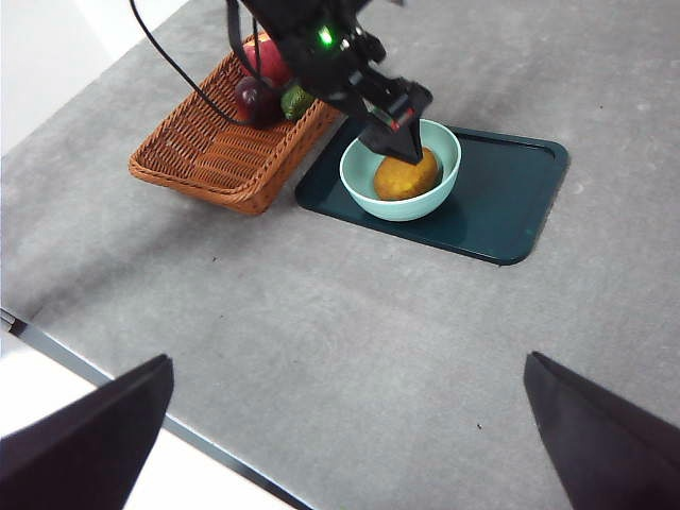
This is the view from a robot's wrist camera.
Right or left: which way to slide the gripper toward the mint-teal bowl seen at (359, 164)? Relative to the gripper, the mint-teal bowl seen at (359, 164) is on the right.
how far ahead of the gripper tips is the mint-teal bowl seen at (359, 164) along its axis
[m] The forward offset of the mint-teal bowl seen at (359, 164) from the gripper's fingertips along the tool axis is 0.401 metres.
